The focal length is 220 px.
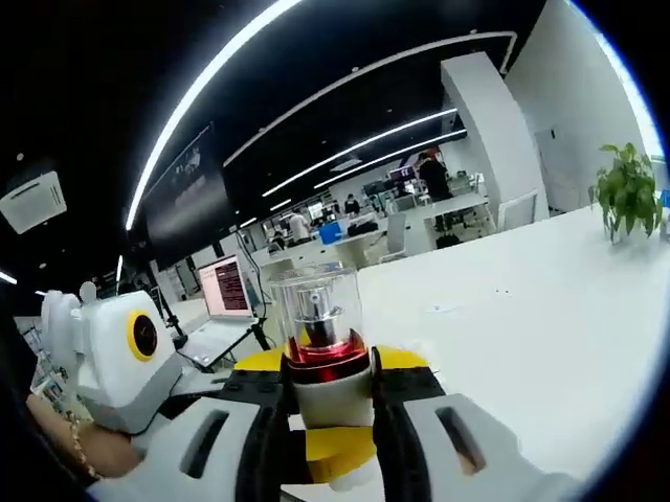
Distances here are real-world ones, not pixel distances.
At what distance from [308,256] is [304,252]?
0.111 meters

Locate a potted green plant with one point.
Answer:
(628, 194)

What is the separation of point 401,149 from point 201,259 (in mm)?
5372

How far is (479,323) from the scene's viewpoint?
0.449 m

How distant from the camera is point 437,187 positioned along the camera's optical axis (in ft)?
12.614

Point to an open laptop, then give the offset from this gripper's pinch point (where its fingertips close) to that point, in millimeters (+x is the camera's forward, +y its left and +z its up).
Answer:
[222, 298], offset (663, 446, -131)

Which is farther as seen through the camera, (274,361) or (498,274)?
(498,274)

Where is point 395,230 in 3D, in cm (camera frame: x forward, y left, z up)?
(227.9, -67.1, 22.5)

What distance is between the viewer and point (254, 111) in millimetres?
2388

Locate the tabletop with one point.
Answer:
(523,314)

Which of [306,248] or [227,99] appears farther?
[306,248]

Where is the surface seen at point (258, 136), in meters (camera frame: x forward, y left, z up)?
(2.934, 1.132, 1.771)

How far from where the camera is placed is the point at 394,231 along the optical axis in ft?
7.563

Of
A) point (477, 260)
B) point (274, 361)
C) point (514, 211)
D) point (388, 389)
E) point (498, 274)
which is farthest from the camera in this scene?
point (514, 211)

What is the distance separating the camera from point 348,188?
5340 millimetres

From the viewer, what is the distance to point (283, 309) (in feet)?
0.284

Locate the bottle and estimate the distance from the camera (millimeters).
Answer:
[319, 349], 85 millimeters

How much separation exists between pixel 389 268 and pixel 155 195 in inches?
47.36

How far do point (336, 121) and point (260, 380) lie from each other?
4.346 meters

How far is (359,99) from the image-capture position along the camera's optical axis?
10.058 ft

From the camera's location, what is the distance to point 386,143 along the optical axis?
490.9cm
